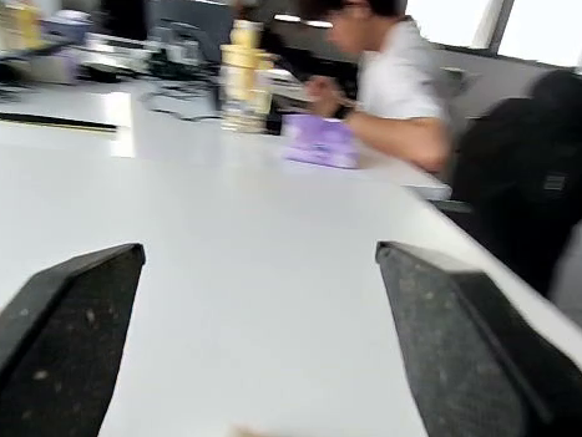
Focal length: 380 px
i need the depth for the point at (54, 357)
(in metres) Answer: 0.060
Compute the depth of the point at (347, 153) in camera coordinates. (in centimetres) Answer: 64.1
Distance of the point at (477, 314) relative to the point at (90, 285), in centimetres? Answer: 6.9
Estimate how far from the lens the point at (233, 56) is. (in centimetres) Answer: 71.2
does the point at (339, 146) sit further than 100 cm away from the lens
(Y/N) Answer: N
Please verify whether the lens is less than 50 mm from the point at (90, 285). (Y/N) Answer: N
